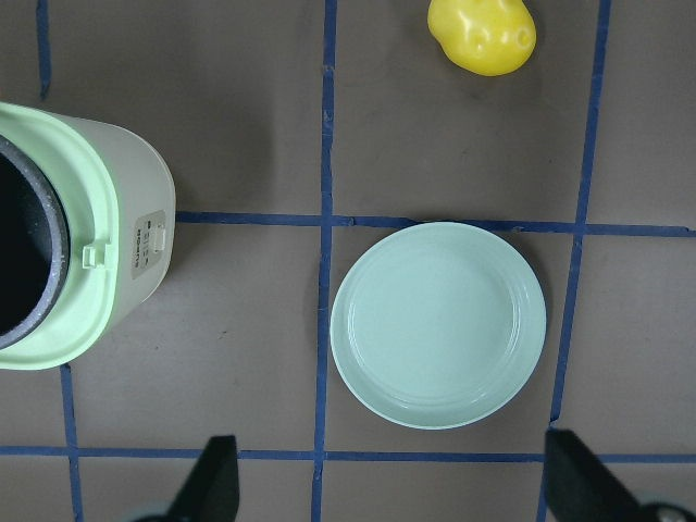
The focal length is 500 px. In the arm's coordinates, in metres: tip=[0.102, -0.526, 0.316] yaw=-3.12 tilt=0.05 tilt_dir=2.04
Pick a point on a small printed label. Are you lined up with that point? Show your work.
Small printed label: at (147, 245)
Where the gripper would land: (356, 278)
Offset right in the picture: about -0.153 m
Offset up in the picture: about 0.043 m
Picture right, in the arm's axes = (cos(yaw), sin(yaw)) = (cos(-3.12), sin(-3.12)) = (-1.000, -0.022)
Picture up, in the arm's axes = (-sin(yaw), cos(yaw)) = (0.022, -1.000)
Move = offset right * picture right + offset up * picture up = -0.153 * (-1.000, -0.022) + 0.043 * (0.022, -1.000) = (0.154, -0.040) m
Target = tip + move = (0.102, -0.526) + (0.154, -0.040) = (0.256, -0.566) m
Distance to move = sqrt(0.154^2 + (-0.040)^2) = 0.159 m
Lined up (within 0.02 m)? 0.159 >= 0.02, so no
